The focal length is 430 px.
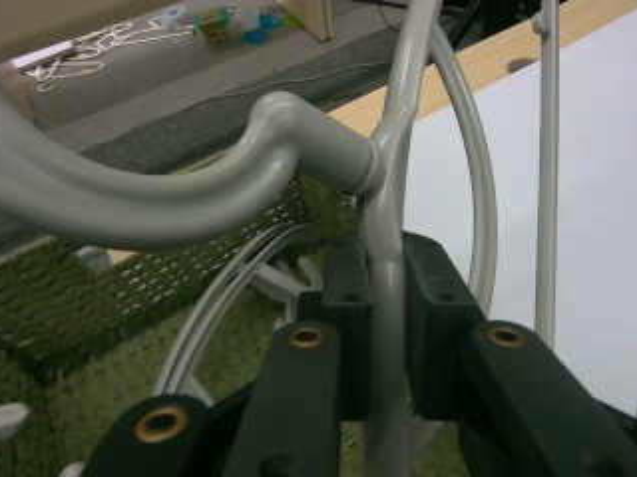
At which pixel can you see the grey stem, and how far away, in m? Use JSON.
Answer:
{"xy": [387, 328], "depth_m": 0.092}

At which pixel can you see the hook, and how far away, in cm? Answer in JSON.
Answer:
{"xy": [122, 199], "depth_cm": 6.7}

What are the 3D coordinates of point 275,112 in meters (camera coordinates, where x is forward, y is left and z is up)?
(0.081, 0.008, 0.024)

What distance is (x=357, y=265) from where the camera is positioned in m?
0.094

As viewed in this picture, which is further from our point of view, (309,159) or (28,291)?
(28,291)

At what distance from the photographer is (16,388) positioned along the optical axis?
31.4 cm

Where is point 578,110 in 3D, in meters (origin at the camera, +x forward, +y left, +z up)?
(0.451, -0.283, 0.140)

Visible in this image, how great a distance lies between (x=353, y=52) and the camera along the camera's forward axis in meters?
1.650

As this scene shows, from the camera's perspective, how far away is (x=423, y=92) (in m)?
0.517

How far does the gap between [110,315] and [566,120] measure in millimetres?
482

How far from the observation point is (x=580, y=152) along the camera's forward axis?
0.418m

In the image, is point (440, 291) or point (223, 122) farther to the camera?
point (223, 122)

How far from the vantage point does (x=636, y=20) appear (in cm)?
52.5

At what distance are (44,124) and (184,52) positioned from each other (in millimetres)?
606

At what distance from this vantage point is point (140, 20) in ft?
6.718

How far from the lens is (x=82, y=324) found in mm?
351

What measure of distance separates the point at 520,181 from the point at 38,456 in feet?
1.465

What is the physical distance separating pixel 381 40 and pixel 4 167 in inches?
71.28

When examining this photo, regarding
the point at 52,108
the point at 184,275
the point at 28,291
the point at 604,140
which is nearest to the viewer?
the point at 28,291
